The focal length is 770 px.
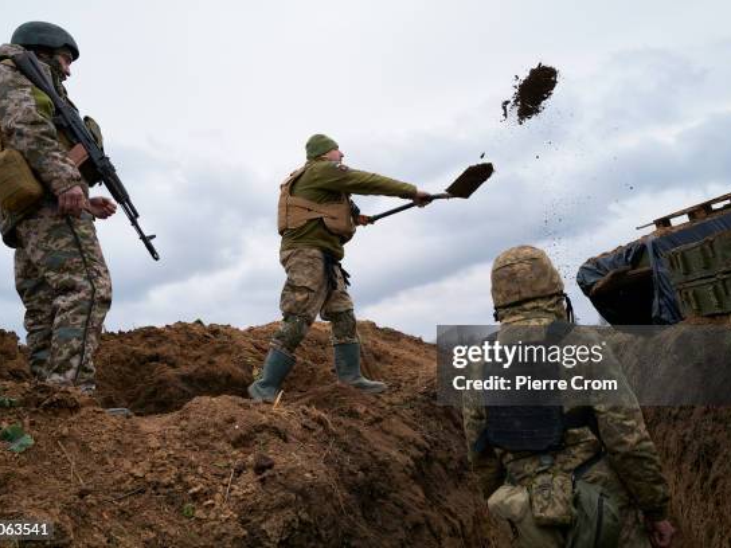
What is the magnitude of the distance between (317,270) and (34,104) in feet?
8.42

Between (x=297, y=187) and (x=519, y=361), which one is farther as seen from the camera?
(x=297, y=187)

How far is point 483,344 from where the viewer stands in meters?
3.95

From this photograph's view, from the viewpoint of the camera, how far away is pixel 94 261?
17.0 ft

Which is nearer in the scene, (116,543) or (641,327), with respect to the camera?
(116,543)

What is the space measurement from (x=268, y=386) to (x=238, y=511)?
2194mm

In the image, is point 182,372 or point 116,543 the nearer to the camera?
point 116,543

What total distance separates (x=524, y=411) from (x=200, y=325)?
21.0ft

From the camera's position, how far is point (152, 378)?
7391mm

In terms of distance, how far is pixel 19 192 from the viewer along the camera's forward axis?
491cm

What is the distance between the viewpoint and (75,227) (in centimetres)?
512

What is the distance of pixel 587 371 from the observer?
11.7 feet

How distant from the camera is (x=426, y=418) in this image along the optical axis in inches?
285

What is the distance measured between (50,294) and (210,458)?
1.81 metres

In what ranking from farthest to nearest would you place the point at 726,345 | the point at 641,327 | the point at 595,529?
the point at 641,327, the point at 726,345, the point at 595,529

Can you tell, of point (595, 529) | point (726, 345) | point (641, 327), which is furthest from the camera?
point (641, 327)

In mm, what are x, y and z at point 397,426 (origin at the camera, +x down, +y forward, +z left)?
(1320, 6646, -273)

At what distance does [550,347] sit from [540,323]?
0.42 feet

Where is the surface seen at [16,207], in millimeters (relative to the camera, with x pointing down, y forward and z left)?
(-433, 4992, 2270)

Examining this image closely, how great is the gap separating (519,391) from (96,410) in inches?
102

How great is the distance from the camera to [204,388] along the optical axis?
7374 mm

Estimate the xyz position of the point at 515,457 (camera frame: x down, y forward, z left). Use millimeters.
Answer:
(911, 3815, -744)

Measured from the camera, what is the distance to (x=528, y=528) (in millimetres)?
3616
